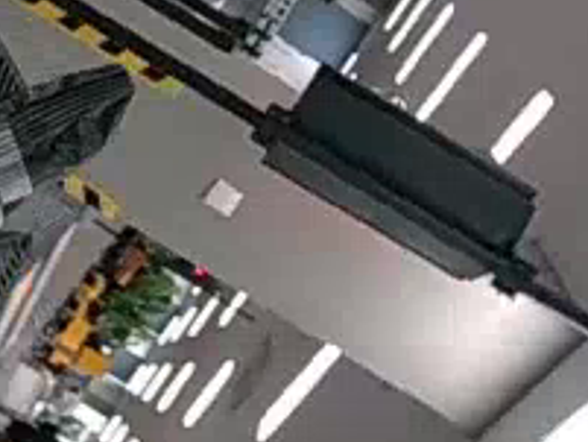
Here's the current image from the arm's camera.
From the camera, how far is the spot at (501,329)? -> 2.68 metres
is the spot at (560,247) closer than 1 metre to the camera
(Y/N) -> N
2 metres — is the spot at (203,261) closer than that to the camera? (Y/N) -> N
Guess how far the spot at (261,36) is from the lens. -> 11.34 metres
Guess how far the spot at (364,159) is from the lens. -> 1.71 metres
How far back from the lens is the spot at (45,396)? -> 9.99 metres
